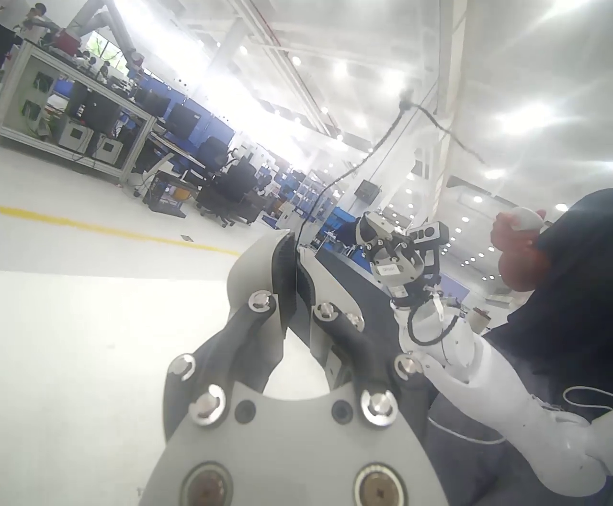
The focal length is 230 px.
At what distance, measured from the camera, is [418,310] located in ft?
1.14

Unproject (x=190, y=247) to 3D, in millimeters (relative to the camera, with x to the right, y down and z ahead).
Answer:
(-1113, -56, 2371)

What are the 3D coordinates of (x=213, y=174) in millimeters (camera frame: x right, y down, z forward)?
(-1400, -1297, 3773)

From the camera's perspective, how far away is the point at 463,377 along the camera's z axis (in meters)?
0.34

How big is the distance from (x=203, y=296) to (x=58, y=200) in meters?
2.00

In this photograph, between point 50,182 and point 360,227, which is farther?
point 50,182

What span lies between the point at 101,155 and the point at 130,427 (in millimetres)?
3070

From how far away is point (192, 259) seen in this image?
2.17m

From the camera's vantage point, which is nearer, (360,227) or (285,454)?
(285,454)

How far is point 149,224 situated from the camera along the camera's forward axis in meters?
2.25

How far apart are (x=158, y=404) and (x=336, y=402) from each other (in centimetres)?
37.7

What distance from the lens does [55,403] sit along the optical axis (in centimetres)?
24.2

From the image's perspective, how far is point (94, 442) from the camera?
235mm

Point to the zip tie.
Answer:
[377, 143]

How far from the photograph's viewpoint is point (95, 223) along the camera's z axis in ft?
5.68

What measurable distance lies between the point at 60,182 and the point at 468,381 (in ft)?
9.68

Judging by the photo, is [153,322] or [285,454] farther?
[153,322]

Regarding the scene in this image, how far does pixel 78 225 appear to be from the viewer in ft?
5.20
